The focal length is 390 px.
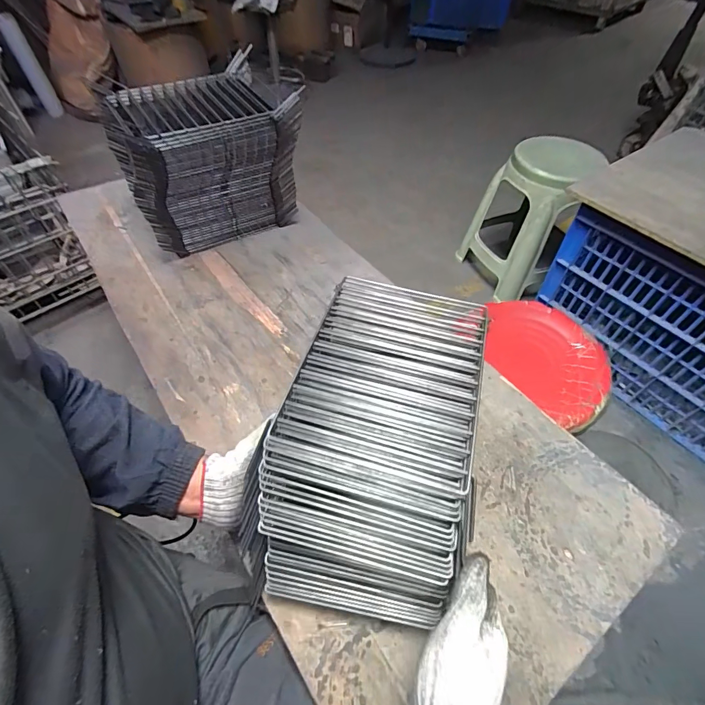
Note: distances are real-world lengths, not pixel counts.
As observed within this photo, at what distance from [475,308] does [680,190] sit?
38.88 inches

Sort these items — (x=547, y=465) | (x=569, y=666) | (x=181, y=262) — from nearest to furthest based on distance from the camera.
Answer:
(x=569, y=666) < (x=547, y=465) < (x=181, y=262)

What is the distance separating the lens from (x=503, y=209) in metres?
1.549

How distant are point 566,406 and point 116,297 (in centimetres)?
87.8

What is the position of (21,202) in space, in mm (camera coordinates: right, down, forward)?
(-930, -420, 1102)

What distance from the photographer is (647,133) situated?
85.03 inches

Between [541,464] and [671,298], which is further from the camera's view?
[671,298]

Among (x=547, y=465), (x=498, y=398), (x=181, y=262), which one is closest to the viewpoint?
(x=547, y=465)

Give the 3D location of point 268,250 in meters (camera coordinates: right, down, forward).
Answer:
(-0.177, -0.216, 0.833)

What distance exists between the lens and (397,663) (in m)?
0.413

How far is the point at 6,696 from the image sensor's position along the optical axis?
8.15 inches

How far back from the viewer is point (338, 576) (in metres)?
0.403

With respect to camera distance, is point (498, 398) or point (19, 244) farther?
point (19, 244)

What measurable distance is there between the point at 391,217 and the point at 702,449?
138.7 cm

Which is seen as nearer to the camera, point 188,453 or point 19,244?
point 188,453

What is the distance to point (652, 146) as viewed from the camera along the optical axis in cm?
117.1

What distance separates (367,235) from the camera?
1.721 metres

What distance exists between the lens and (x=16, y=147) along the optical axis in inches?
50.61

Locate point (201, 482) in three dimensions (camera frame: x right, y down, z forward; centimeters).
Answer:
(-16.0, 13.9, 41.8)

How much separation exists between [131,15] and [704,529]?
323.3 centimetres

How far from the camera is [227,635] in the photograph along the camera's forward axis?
1.351 feet

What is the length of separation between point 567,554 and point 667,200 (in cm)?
102.0

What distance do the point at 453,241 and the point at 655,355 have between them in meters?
0.842
